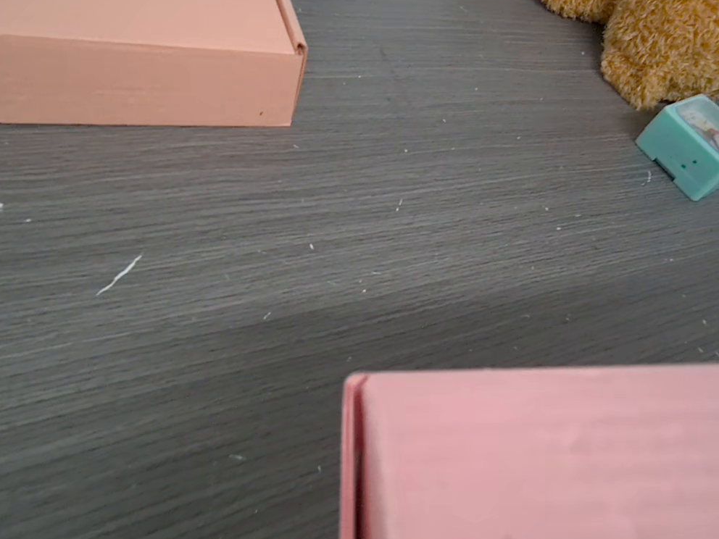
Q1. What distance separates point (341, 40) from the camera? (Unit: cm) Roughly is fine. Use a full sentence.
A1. Point (341, 40) sits 34cm from the camera.

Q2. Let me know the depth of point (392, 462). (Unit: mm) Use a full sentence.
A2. Looking through the camera, point (392, 462) is about 67mm away.

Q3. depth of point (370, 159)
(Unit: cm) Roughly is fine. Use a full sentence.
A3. The camera sees point (370, 159) at a depth of 28cm.

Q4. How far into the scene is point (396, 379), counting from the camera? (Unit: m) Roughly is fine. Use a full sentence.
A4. Point (396, 379) lies at roughly 0.07m from the camera.

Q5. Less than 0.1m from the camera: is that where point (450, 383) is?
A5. Yes.

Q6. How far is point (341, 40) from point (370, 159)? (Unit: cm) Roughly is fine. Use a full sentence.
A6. The straight-line distance between point (341, 40) and point (370, 159) is 10cm.

